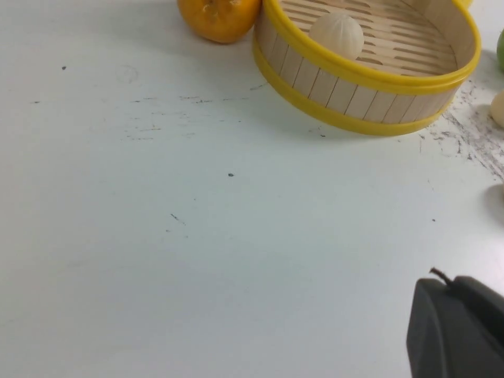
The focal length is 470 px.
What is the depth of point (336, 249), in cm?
36.5
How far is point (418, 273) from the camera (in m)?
0.37
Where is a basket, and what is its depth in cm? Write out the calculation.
Pixel: (380, 95)
Endpoints: (258, 67), (474, 67)
Span in the image = 474 - 258 = 216 px
Actual span ≈ 19.9 cm
Distance = focal length * actual span / span in the image = 470 * 19.9 / 216 = 43.3 cm
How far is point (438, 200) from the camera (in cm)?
41.9
